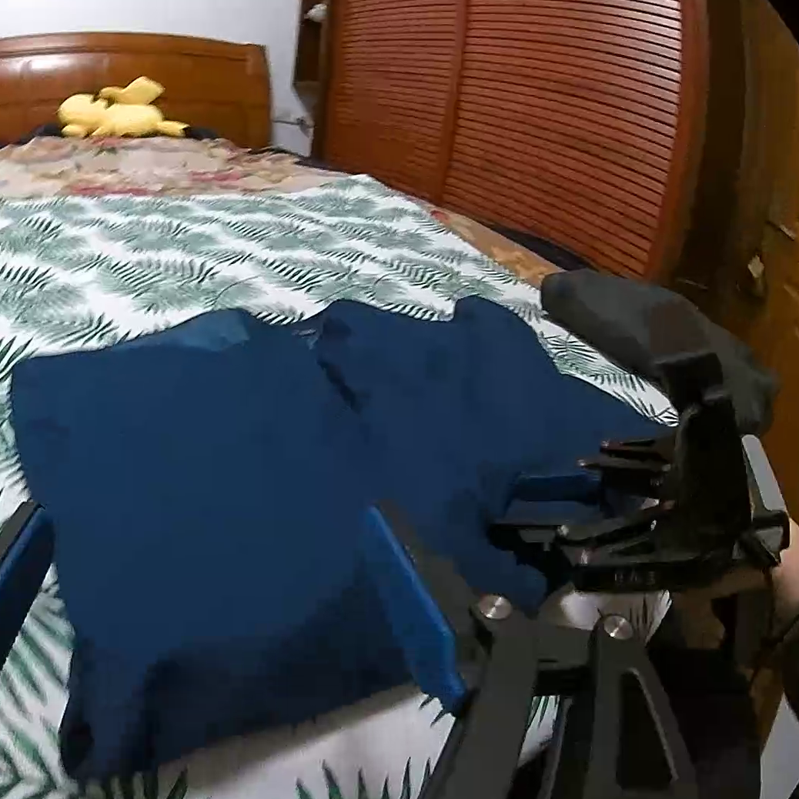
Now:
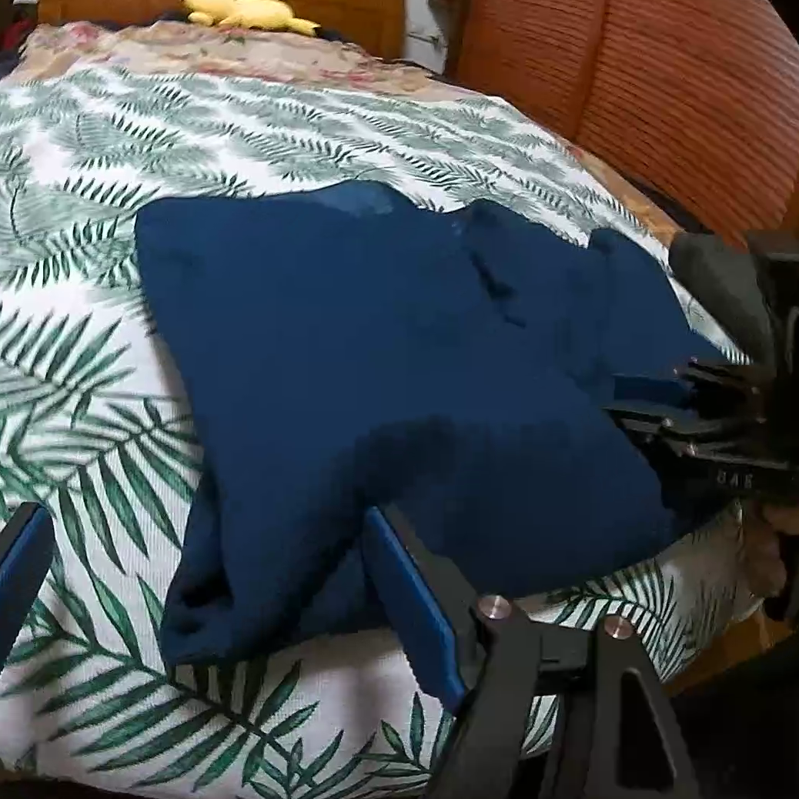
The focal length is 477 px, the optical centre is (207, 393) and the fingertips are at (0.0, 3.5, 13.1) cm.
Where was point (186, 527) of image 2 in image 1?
[69, 675]
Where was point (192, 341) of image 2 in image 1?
[64, 507]
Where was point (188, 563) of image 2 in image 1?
[70, 702]
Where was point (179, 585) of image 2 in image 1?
[70, 725]
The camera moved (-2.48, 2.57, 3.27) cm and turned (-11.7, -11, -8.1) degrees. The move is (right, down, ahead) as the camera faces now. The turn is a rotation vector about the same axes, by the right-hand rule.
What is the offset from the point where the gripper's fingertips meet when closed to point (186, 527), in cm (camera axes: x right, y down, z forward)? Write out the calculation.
Same point in image 1: (69, 675)
Lens distortion: too large to triangulate
Estimated depth ≈ 14.6 cm
Right of the camera = (x − centre x) × depth ÷ focal length = (186 − 207) × 14.6 ÷ 477 = -0.6 cm
Down from the camera = (y − centre y) × depth ÷ focal length = (527 − 393) × 14.6 ÷ 477 = 4.1 cm
Offset = (right, down, depth) − fingertips = (-0.6, 4.1, 14.6) − (0.0, 3.5, 13.1) = (-0.6, 0.6, 1.5) cm
Would closing now pinch that exact spot? maybe
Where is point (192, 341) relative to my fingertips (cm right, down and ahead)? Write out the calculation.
Same point in image 1: (64, 507)
Lens distortion: too large to triangulate
Estimated depth ≈ 19.3 cm
Right of the camera = (x − centre x) × depth ÷ focal length = (192 − 207) × 19.3 ÷ 477 = -0.6 cm
Down from the camera = (y − centre y) × depth ÷ focal length = (341 − 393) × 19.3 ÷ 477 = -2.1 cm
Offset = (right, down, depth) − fingertips = (-0.6, -2.1, 19.3) − (0.0, 3.5, 13.1) = (-0.6, -5.6, 6.2) cm
Would closing now pinch that exact spot? no
